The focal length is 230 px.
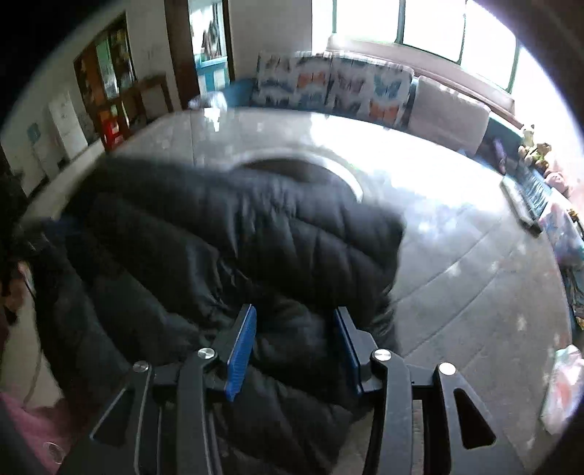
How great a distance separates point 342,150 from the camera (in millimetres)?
393

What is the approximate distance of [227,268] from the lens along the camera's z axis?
0.140 meters

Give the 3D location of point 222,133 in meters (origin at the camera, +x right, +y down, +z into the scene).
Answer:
(-0.168, -0.283, 0.457)

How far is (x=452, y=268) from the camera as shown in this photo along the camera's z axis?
0.230 metres

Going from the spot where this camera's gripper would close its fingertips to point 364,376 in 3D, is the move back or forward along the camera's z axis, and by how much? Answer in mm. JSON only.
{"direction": "back", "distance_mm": 61}

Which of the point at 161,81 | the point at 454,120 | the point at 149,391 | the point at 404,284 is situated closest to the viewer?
the point at 149,391

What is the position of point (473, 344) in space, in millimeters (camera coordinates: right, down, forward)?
(197, 100, 171)

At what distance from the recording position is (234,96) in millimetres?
1422

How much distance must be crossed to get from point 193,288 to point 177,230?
0.150 feet

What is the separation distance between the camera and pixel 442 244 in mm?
252

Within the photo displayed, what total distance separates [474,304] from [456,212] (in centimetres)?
16.5

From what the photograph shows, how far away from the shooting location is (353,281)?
0.128 meters

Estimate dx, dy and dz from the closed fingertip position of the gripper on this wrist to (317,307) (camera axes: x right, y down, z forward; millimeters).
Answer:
(13, -4, 3)

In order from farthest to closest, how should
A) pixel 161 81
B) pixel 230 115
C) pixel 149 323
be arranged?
1. pixel 161 81
2. pixel 230 115
3. pixel 149 323

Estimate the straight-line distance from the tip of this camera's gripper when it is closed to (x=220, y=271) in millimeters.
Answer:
55

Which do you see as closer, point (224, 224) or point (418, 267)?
point (224, 224)

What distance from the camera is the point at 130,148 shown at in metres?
0.479

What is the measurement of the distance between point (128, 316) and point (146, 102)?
3.689 metres

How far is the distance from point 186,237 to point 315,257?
8.8cm

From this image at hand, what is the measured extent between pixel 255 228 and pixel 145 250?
0.084 meters

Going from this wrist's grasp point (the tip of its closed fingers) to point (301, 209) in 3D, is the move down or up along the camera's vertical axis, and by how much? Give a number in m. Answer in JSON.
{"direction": "up", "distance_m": 0.066}

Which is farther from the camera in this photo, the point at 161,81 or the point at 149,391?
the point at 161,81

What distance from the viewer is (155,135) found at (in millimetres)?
510

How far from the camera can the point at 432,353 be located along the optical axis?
174 millimetres

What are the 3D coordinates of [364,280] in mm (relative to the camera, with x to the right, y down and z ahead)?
(42, 16, 128)

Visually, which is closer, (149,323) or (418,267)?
(149,323)

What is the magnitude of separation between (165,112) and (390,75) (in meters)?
2.930
